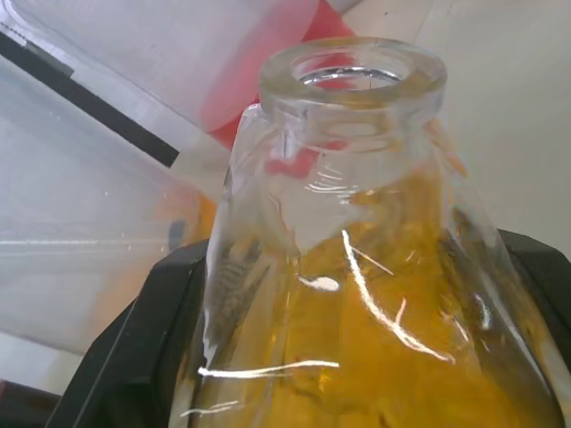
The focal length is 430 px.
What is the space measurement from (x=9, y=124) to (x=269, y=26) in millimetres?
192

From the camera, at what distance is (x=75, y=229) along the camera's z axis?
293mm

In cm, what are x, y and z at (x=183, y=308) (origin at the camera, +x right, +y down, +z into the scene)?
(-1.5, 1.4, 6.7)

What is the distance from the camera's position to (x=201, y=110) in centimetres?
36.8

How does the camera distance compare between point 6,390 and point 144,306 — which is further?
point 6,390

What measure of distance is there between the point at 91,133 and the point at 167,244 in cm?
9.7

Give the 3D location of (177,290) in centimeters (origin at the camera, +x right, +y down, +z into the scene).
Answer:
(-1.7, 1.2, 6.8)

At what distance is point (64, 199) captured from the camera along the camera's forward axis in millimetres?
290

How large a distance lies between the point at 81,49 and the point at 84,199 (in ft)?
0.447

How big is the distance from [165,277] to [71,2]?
0.305m

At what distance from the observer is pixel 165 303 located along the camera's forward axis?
0.066 meters

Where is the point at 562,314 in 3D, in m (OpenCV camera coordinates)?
(0.041, 0.015, 0.061)

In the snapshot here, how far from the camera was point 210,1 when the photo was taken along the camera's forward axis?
311 mm

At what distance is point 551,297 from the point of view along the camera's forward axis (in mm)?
63

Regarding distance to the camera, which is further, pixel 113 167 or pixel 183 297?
pixel 113 167

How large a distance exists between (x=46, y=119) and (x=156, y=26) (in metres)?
0.099

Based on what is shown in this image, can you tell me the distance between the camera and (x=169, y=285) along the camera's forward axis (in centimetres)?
6.9

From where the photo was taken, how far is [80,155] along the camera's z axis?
303 mm

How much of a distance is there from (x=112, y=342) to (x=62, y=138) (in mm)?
274

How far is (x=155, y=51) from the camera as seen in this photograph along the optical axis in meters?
0.325
